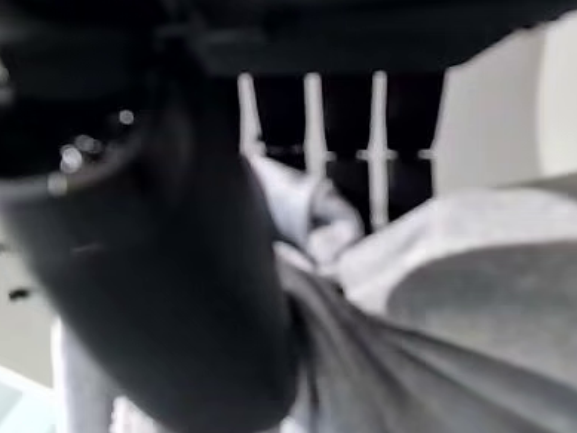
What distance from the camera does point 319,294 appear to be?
0.111 m

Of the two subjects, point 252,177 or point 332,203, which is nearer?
point 252,177

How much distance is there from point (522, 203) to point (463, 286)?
0.029 m

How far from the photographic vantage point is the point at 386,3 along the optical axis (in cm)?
5.8

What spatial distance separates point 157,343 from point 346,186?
72 mm

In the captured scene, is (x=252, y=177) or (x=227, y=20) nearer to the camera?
(x=227, y=20)

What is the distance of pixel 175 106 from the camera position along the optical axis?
0.068 m

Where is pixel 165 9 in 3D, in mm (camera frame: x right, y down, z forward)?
(-17, -29, 61)

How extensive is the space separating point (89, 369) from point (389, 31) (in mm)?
103

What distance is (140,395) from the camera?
0.319ft

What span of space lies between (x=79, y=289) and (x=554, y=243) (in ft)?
0.333

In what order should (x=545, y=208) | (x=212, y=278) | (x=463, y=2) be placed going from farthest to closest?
(x=545, y=208) > (x=212, y=278) > (x=463, y=2)

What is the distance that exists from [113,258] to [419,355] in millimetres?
71

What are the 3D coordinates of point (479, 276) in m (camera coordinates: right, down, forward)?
(0.046, 0.014, 0.105)

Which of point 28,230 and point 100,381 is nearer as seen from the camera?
point 28,230

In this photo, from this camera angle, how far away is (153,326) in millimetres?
85

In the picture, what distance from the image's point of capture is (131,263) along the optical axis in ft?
0.248

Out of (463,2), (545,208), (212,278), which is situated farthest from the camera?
(545,208)

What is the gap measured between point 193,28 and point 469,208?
0.084 m

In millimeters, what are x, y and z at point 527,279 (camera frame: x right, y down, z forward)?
(57, 15, 103)

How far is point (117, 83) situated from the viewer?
6.9 cm

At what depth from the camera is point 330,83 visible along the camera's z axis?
119mm

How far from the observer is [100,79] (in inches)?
2.69
